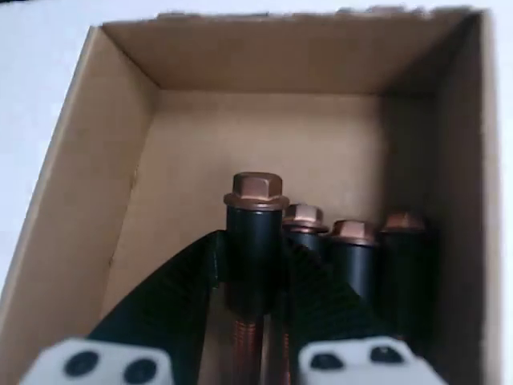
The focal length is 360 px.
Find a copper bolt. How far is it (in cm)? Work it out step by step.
Location: (257, 190)
Opposite edges: (256, 172), (256, 210)
Span in pixels = 210 - 172 = 38 px
Physical span: about 1.4 cm
Depth = focal length * physical span / span in pixels = 360 * 1.4 / 38 = 13.3 cm
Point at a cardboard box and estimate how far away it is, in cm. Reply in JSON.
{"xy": [367, 107], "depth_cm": 17.0}
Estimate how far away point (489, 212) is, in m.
0.097
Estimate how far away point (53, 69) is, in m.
0.237
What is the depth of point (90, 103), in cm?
15.4
